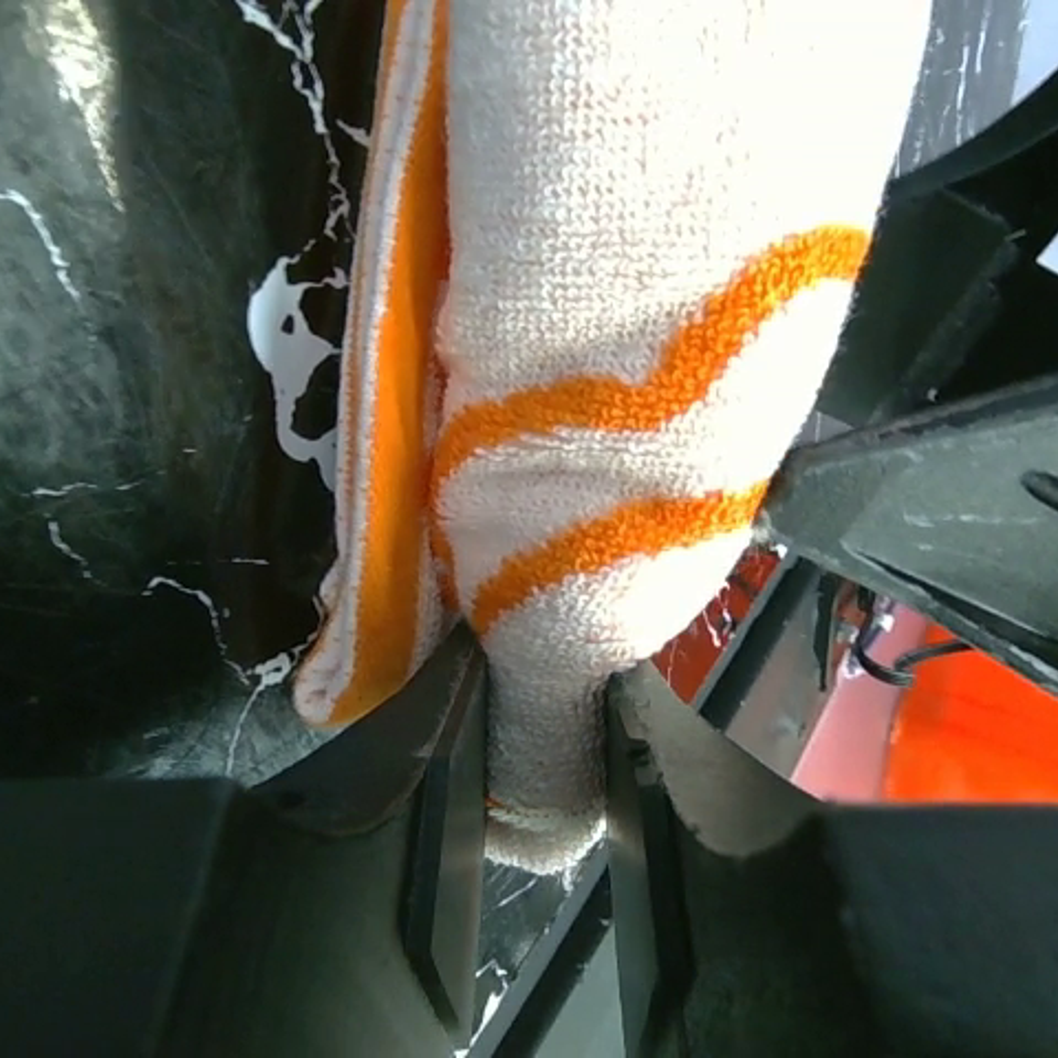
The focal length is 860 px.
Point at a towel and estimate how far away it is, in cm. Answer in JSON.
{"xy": [622, 199], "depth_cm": 9.4}
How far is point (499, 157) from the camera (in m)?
0.10
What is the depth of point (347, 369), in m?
0.12
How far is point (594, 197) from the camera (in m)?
0.10
